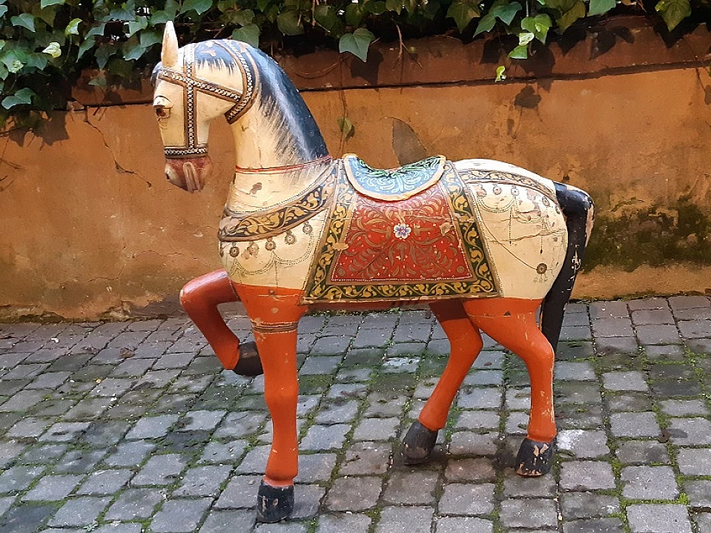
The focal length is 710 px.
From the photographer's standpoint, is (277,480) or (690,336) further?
(690,336)

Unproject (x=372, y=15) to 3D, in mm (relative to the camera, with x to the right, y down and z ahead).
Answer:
(97, -1416, 4038)

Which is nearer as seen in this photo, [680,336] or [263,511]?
[263,511]

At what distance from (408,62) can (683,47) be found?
151 centimetres

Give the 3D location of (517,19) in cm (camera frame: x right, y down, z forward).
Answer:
(88, -133, 385)

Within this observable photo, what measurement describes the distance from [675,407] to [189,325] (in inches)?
115

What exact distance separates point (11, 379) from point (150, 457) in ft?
4.88

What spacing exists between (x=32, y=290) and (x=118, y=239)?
761mm

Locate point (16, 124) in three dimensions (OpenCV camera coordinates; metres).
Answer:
(-2.11, -0.89, 4.48)

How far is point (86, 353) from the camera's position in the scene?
4325mm

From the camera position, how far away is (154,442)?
3139 mm

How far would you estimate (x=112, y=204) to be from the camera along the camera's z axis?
4.62 m

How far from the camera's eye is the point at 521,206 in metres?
2.28

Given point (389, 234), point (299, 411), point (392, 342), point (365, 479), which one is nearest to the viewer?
point (389, 234)

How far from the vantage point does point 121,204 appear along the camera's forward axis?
461 cm

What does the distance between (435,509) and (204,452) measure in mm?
1062

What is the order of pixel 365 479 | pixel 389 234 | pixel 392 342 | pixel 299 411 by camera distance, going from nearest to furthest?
pixel 389 234 < pixel 365 479 < pixel 299 411 < pixel 392 342

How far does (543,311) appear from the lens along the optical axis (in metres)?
2.54

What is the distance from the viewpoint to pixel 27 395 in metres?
3.79

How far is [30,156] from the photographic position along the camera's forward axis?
15.1 ft

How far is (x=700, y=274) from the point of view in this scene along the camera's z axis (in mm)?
4235

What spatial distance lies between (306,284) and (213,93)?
0.65 m

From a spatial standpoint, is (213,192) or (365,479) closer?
(365,479)
